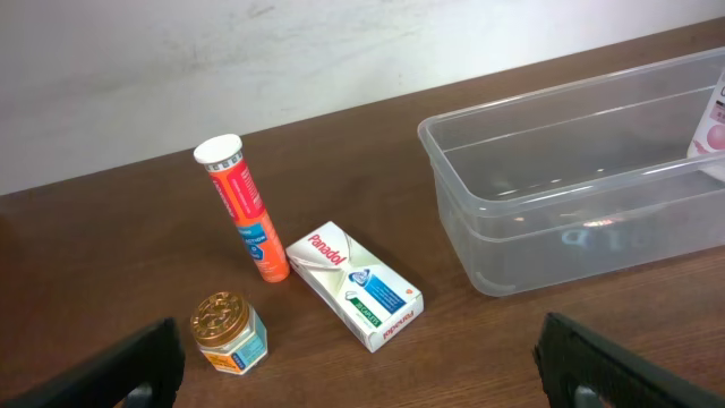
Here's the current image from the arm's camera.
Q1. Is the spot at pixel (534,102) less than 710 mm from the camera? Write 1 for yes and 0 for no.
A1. 1

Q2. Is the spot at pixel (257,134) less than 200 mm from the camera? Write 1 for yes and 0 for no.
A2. 0

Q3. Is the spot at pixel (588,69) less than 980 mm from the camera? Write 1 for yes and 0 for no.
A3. 1

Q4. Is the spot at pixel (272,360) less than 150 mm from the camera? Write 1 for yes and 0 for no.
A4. 0

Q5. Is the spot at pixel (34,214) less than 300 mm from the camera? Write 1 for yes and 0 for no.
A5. 0

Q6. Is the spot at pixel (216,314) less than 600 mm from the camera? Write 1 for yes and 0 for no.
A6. 1

